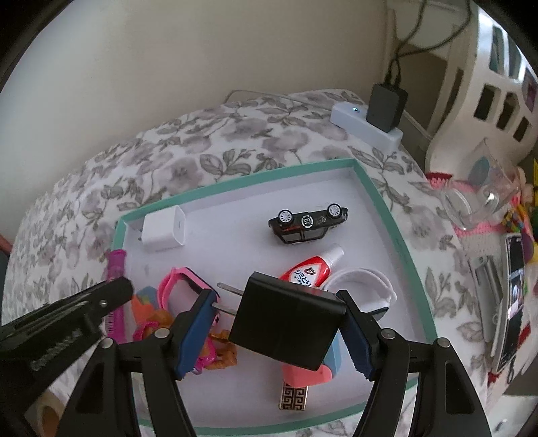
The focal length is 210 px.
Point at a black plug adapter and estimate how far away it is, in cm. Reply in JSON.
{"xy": [387, 99], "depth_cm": 18.8}
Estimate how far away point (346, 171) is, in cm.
21.6
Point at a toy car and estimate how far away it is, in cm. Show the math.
Position in the image: (303, 226)
Edge pixels: (272, 228), (346, 219)
Apparent span = √((346 - 272)² + (228 - 219)²) = 75 px
True span ≈ 6.5 cm
Distance from the camera = focal length · true span / apparent span = 210 · 6.5 / 75 = 18.2 cm
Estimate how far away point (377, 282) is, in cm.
14.6
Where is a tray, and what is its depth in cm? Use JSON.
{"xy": [230, 241], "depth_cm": 20.1}
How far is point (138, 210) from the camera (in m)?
0.200
